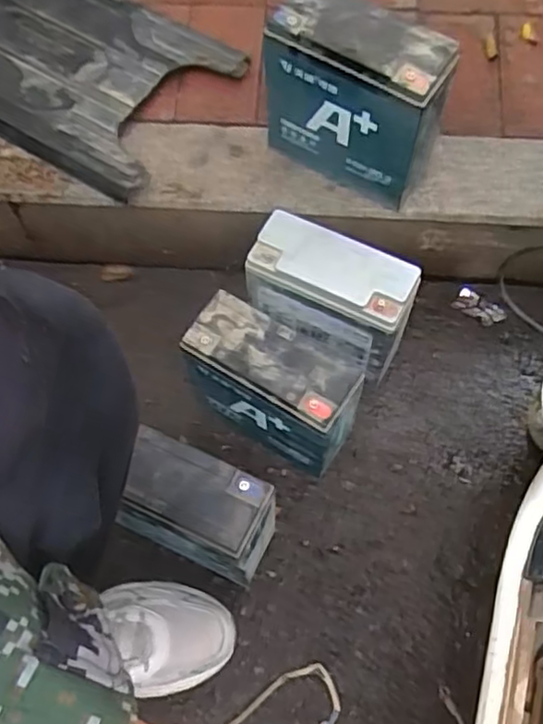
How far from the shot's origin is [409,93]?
649 mm

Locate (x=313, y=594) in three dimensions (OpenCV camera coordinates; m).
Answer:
(0.048, 0.266, 0.717)

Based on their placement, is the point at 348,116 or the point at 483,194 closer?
the point at 348,116

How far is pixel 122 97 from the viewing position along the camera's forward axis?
834mm

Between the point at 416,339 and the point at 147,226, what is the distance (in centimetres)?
36.6

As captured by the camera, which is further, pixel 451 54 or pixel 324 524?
pixel 324 524

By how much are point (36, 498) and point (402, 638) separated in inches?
20.48

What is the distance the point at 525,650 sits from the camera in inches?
16.97

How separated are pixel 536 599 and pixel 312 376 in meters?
0.30

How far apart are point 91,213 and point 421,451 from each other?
48.2 cm

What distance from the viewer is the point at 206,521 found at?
1.940ft

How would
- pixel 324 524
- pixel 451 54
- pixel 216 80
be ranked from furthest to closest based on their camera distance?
pixel 216 80, pixel 324 524, pixel 451 54

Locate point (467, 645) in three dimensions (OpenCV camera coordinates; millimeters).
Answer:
(213, 312, 686)

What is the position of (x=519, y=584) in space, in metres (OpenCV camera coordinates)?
(0.174, 0.160, 0.449)

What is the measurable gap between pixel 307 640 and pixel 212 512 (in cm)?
21.5

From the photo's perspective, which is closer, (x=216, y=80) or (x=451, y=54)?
(x=451, y=54)

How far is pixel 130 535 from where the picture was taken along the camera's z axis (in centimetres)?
74.3

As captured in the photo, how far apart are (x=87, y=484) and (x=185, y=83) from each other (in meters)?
0.65

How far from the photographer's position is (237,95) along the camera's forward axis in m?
0.86

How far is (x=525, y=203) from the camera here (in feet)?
2.60

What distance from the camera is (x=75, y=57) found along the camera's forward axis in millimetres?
852

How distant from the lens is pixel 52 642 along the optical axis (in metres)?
0.27

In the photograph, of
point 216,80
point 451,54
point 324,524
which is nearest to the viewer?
point 451,54
